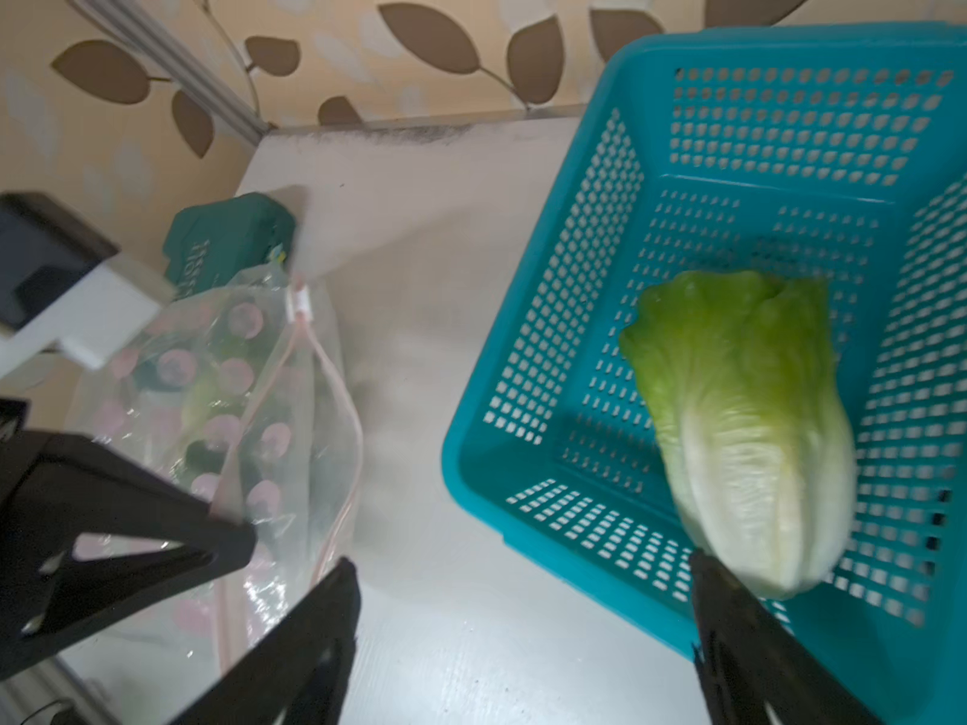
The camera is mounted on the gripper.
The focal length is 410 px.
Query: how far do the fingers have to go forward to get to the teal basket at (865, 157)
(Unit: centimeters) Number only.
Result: 26.5
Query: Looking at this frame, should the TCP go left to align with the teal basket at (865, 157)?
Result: No
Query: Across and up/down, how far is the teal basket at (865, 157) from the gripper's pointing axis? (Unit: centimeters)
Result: right: 25.1, up: 7.6
